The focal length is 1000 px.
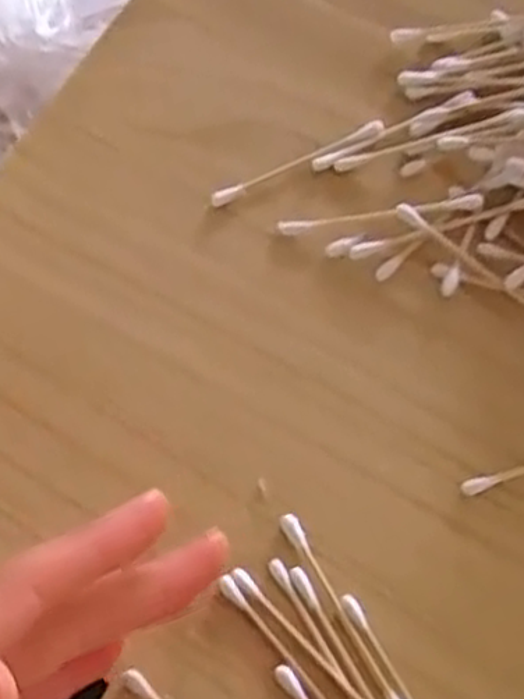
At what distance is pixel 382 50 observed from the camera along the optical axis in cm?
39.3

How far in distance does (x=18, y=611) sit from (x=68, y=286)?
13.8 cm

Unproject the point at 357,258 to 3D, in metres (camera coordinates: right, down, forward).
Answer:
(0.033, -0.032, 0.350)

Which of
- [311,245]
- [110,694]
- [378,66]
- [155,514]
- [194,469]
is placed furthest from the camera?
[378,66]

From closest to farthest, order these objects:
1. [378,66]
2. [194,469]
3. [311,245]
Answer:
[194,469] < [311,245] < [378,66]

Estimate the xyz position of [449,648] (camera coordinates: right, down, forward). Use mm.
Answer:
(58, 92, 302)

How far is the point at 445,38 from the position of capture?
0.39 meters

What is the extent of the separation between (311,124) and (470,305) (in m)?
0.09

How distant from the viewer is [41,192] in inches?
13.74

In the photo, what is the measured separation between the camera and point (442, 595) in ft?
1.01

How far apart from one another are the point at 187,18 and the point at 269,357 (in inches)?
5.66

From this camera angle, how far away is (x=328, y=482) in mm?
320

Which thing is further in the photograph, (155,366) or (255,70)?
(255,70)

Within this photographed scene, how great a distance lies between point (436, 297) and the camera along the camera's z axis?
347 mm

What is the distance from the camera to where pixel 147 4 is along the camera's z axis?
39.4 cm

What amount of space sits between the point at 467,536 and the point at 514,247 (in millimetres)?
106

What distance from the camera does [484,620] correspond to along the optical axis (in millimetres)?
307

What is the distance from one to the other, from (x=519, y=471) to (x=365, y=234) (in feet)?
0.32

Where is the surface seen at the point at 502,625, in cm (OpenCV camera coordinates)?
(7.5, 8.6, 30.6)

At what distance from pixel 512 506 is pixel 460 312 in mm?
69

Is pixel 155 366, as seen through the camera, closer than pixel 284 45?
Yes

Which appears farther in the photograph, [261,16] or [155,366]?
[261,16]

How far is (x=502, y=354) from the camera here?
341mm
